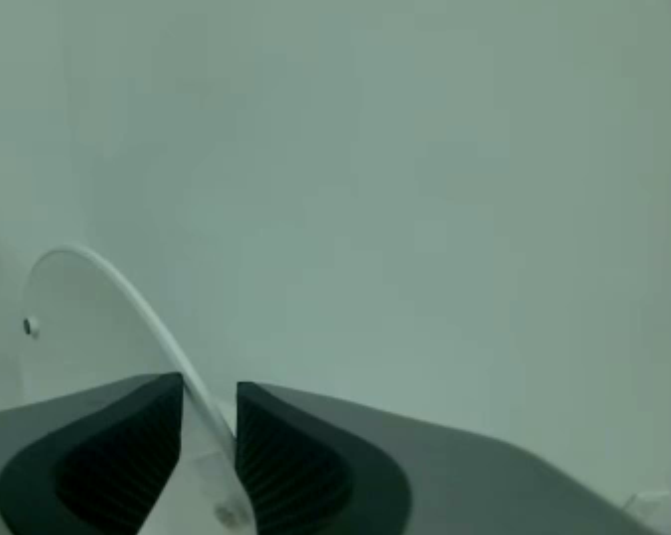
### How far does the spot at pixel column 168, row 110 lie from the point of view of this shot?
38.3 cm

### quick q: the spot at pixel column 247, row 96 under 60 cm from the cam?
yes

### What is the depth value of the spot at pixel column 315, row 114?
33.4 cm

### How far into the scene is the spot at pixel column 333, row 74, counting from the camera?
31.2 cm

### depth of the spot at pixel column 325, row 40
29.8 cm

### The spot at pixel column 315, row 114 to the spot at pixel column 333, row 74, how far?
5.1 cm

